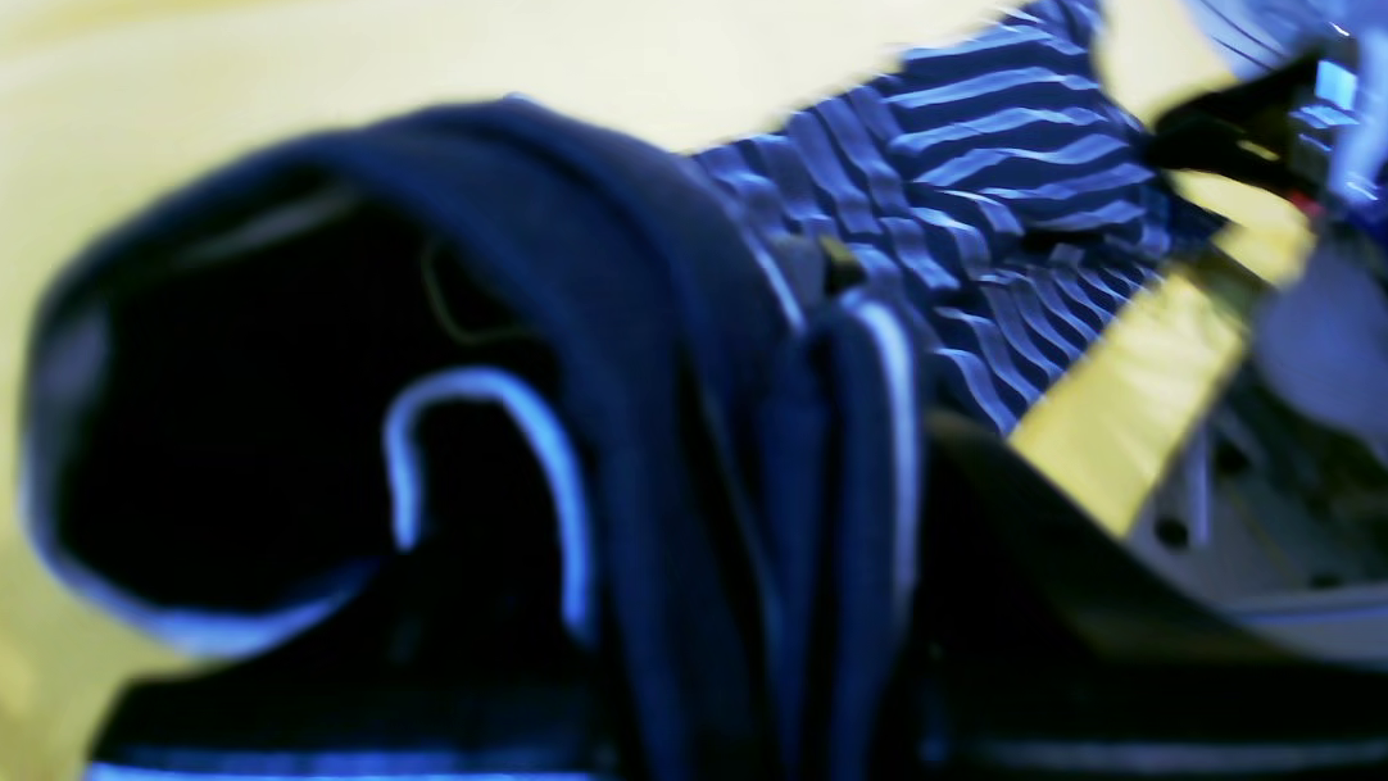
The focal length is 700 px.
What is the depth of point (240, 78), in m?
0.22
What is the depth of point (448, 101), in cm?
24.9
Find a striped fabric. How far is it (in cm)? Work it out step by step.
Location: (962, 167)
Endpoints: (895, 73), (1053, 381)
Apparent size = sqrt((1053 - 895)^2 + (381 - 73)^2) = 346 px
Actual size: about 18.0 cm
Distance = focal length * actual size / apparent size = 700 * 18.0 / 346 = 36.4 cm
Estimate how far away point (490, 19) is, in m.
0.27
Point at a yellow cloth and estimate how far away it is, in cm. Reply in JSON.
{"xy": [193, 7], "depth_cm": 22.0}
